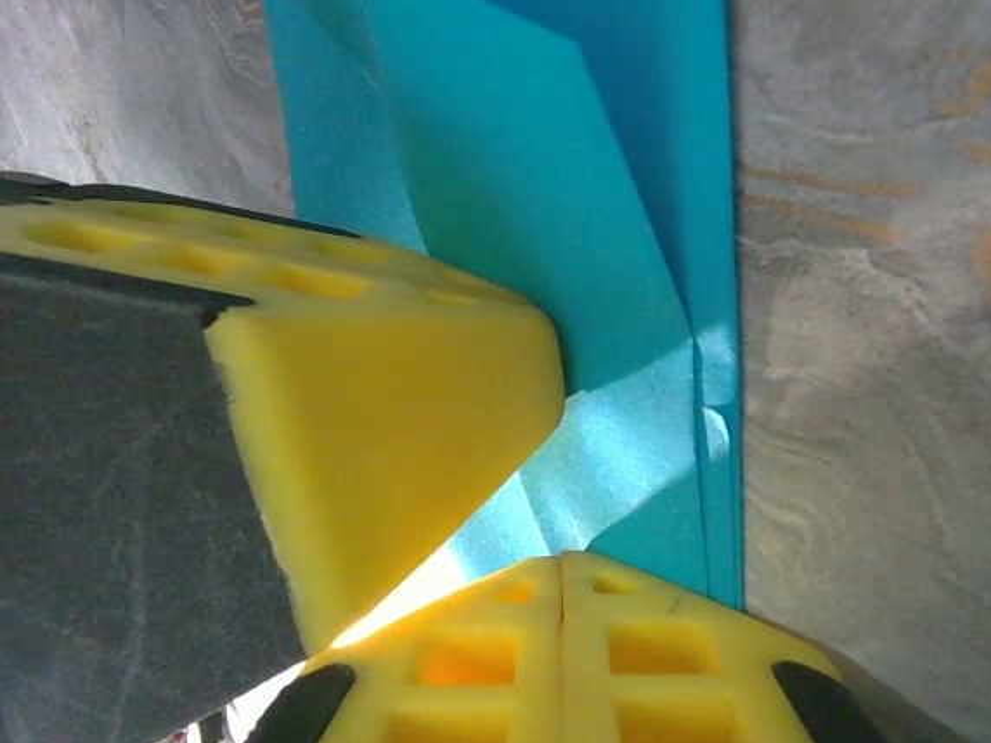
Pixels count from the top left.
### pointing at the paper at pixel (607, 229): required horizontal and vertical move
In centimeters, please.
0.4 cm right / 5.0 cm up

### Depth reading at the paper at pixel (607, 229) in centimeters?
7.4 cm

